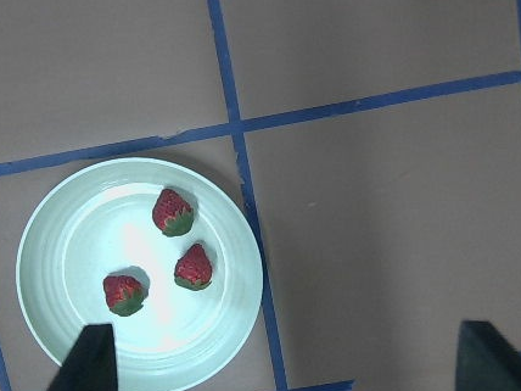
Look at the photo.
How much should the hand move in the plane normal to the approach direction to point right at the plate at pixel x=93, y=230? Left by 14.3 cm, down by 5.1 cm
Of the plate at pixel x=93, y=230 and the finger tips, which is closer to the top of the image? The plate at pixel x=93, y=230
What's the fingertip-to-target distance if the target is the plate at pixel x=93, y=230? Roughly 33.7 cm
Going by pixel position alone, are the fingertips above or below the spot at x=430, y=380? Above
